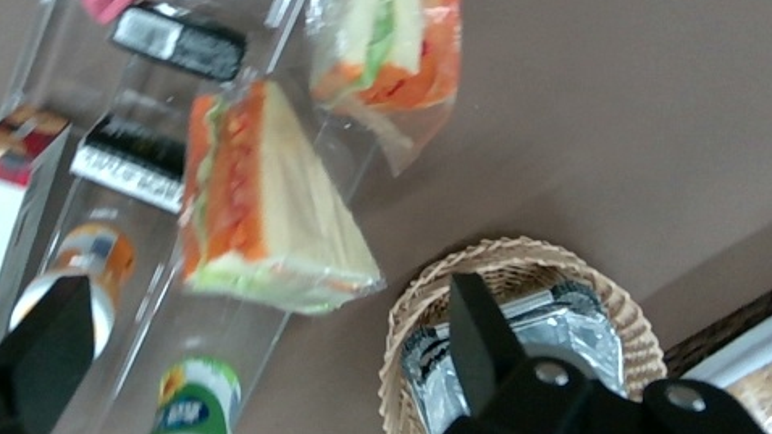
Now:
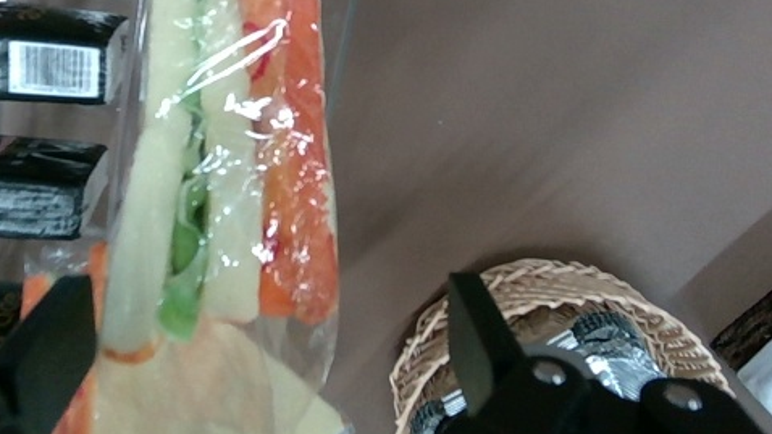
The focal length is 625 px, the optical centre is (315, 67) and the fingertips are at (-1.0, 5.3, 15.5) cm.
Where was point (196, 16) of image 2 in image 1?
out of view
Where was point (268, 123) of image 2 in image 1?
out of view
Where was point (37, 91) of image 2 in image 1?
out of view
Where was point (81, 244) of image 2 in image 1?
[239, 82]
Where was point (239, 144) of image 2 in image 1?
out of view
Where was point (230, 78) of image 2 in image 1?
out of view
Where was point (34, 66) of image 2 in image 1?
out of view
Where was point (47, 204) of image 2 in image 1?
[220, 52]
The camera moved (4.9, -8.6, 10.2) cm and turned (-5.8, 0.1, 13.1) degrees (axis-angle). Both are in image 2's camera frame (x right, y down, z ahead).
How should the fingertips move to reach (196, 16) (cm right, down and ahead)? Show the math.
Match in image 1: out of view, so can't triangulate
Depth by eye ≈ 17.7 cm
Right of the camera = (x - centre x) · depth / focal length = (196 - 315) · 17.7 / 625 = -3.4 cm
Down from the camera = (y - centre y) · depth / focal length = (16 - 67) · 17.7 / 625 = -1.4 cm
From the fingertips = (right, down, depth) - fingertips = (-3.4, -1.4, 17.7) - (-1.0, 5.3, 15.5) = (-2.4, -6.7, 2.2) cm
Between the fingers? no
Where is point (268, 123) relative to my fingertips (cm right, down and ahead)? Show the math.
Match in image 1: out of view, so can't triangulate
Depth by eye ≈ 17.3 cm
Right of the camera = (x - centre x) · depth / focal length = (268 - 315) · 17.3 / 625 = -1.3 cm
Down from the camera = (y - centre y) · depth / focal length = (123 - 67) · 17.3 / 625 = 1.6 cm
From the fingertips = (right, down, depth) - fingertips = (-1.3, 1.6, 17.3) - (-1.0, 5.3, 15.5) = (-0.3, -3.7, 1.8) cm
Between the fingers? no
